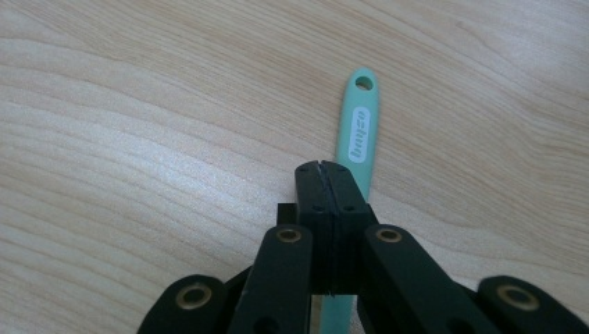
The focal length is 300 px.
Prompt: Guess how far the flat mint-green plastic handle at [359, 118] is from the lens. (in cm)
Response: 12.2 cm.

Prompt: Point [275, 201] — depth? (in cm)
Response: 11.5 cm.

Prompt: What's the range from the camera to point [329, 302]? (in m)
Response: 0.085 m.

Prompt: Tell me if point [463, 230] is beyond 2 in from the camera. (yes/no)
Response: Yes.

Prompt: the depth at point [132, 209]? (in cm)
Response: 11.1 cm.

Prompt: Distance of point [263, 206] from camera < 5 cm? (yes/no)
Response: No.

